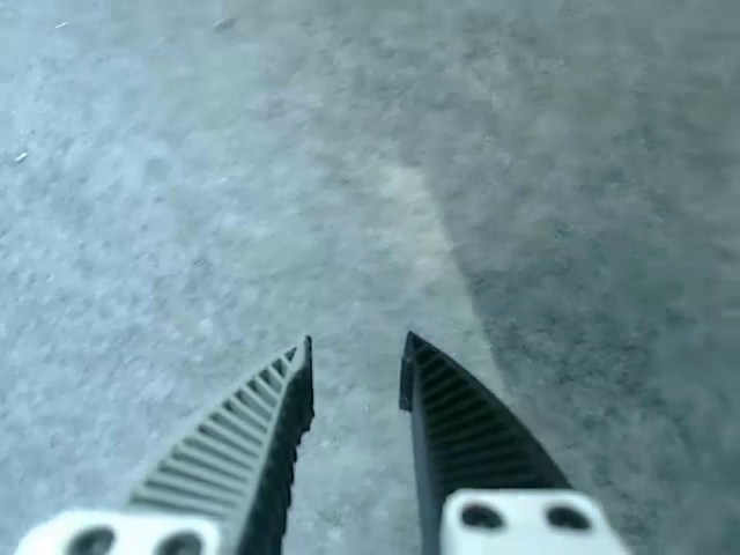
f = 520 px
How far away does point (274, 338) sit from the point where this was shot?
20.7 centimetres
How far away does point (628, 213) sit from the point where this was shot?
19.0 centimetres
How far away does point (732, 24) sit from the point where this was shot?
19.0 centimetres
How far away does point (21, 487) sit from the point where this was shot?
22.1 centimetres
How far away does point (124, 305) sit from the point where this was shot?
21.9 centimetres
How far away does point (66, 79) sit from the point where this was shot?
23.2 centimetres
